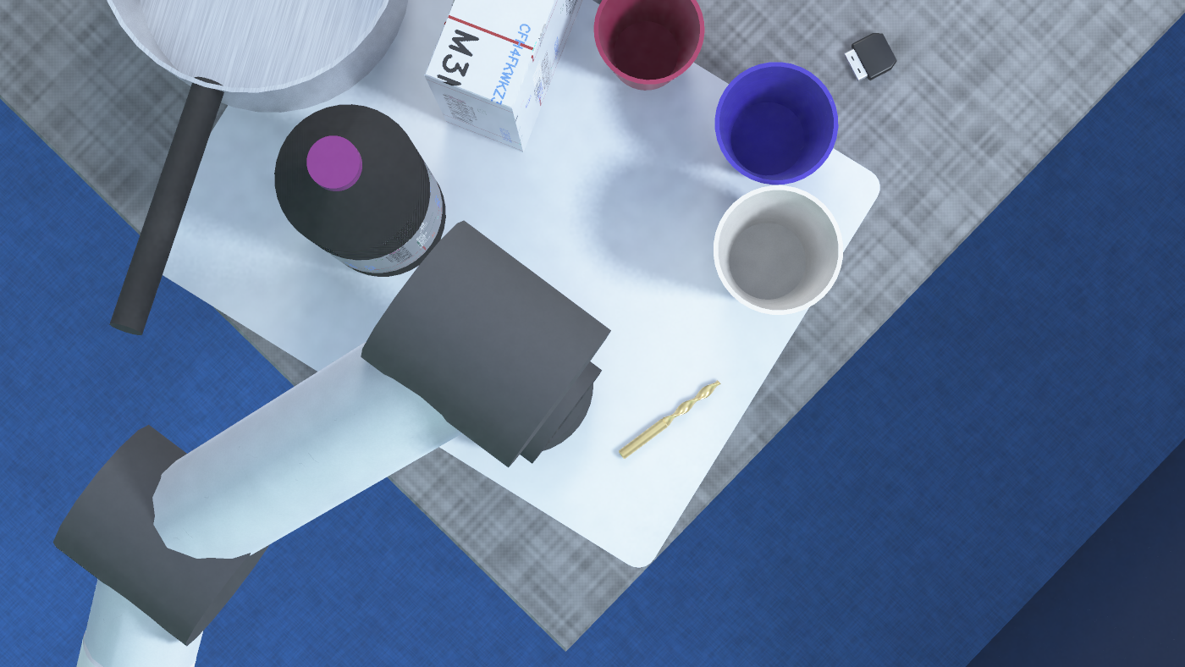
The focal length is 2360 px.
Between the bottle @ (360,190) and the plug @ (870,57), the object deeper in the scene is the plug.
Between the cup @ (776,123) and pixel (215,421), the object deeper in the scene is pixel (215,421).
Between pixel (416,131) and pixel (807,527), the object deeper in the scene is pixel (807,527).
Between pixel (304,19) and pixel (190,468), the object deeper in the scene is pixel (304,19).
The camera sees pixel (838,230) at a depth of 1.54 meters.
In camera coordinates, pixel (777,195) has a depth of 1.56 meters.
